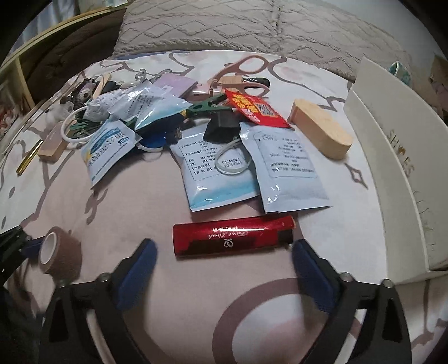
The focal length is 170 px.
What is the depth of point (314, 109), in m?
0.173
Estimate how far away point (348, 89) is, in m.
0.262
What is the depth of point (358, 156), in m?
0.170
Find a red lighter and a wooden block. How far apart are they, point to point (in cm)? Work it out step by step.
Red lighter: at (235, 235), depth ≈ 10.4 cm
Wooden block: at (327, 135), depth ≈ 14.7 cm
Gap in the image plane ≈ 12.9 cm
Depth gap = 14.7 - 10.4 = 4.3 cm
Distance = sqrt(gap in the image plane^2 + depth gap^2) = sqrt(12.9^2 + 4.3^2) = 13.6 cm
